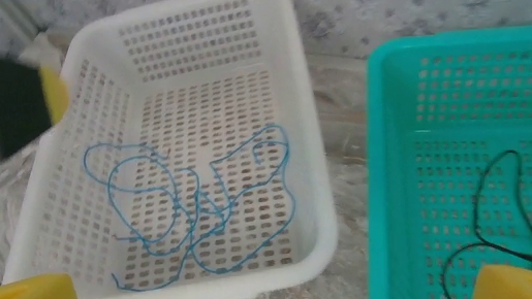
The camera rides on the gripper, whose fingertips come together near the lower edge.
With 70 centimeters more along my pointing direction, would I still be short of the teal basket at <459, 97>?
Answer: no
The teal basket at <459, 97> on the left side of the tool?
Answer: no
